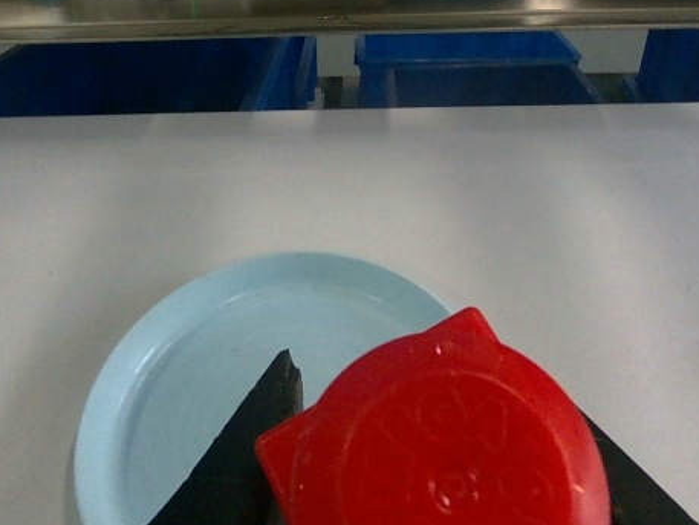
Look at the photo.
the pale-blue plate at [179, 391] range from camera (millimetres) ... 294
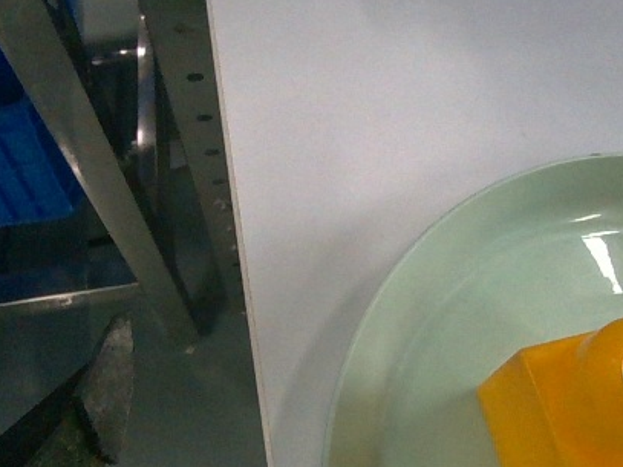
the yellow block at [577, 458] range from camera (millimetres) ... 111
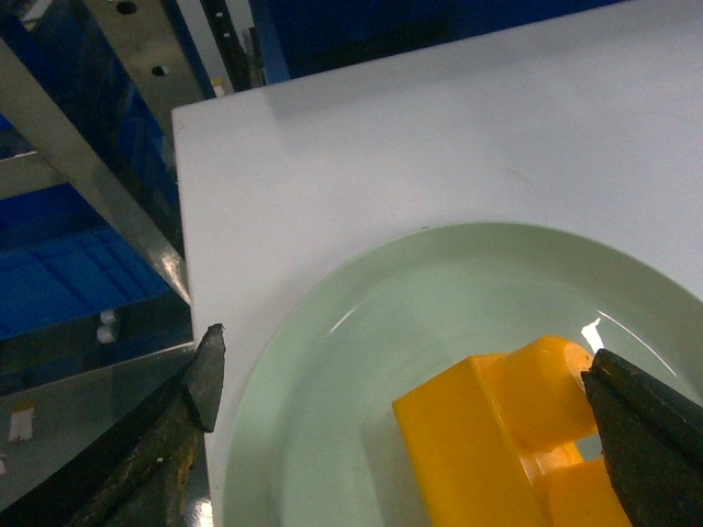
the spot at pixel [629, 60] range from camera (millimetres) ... 247
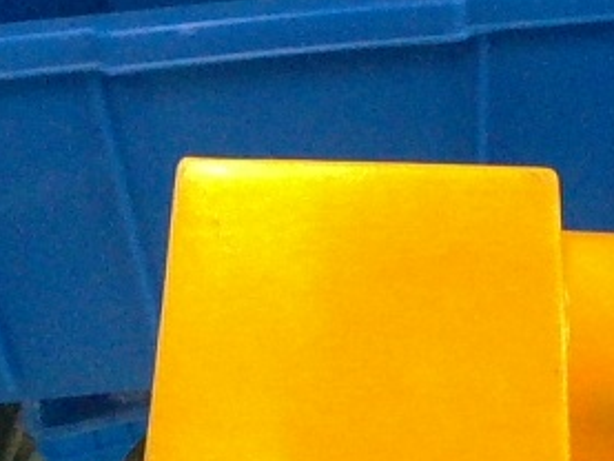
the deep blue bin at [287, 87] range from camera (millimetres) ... 303
